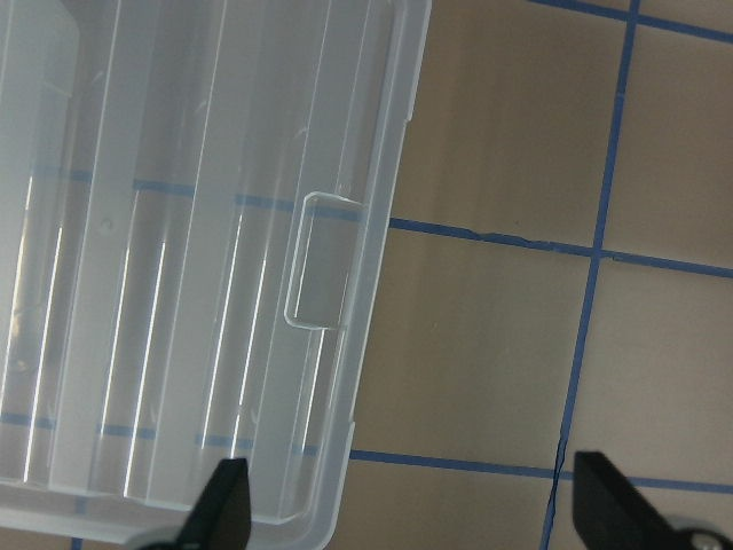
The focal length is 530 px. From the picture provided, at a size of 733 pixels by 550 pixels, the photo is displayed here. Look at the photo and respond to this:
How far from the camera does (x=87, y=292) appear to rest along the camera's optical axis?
50.5cm

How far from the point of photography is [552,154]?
535mm

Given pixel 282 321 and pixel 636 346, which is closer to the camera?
pixel 282 321

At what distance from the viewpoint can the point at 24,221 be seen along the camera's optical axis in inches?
19.42

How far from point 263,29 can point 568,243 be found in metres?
0.364

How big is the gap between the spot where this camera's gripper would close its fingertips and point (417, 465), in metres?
0.416

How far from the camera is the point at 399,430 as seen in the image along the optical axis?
54.6cm

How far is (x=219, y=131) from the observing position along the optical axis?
503 millimetres

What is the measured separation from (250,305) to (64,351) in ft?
0.591

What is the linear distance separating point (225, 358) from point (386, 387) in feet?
0.536

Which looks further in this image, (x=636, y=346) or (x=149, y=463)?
(x=636, y=346)

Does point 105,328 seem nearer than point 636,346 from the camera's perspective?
Yes

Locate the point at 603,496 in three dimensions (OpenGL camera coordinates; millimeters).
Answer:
(56, -53, -126)

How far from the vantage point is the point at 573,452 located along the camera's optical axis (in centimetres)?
56.5

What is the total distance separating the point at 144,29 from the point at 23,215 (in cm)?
20.6

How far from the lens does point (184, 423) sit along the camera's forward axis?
0.525 m

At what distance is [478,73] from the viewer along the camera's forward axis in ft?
1.709

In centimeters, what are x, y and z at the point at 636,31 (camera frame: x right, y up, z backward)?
(26.8, 24.4, -53.1)

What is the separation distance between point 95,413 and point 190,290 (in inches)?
5.94

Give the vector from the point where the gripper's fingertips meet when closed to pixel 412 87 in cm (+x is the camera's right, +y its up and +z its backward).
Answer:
(1.5, 17.0, -16.0)

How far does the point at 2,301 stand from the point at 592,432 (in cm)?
60.1

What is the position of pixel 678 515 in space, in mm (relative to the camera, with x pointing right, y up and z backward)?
(341, -264, -583)

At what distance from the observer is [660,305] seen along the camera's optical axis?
560 mm

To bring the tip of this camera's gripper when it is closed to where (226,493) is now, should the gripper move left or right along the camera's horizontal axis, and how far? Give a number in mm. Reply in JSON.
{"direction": "left", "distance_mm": 45}

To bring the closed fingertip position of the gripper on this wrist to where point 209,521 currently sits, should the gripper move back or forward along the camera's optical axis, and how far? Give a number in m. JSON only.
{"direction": "back", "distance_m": 0.047}
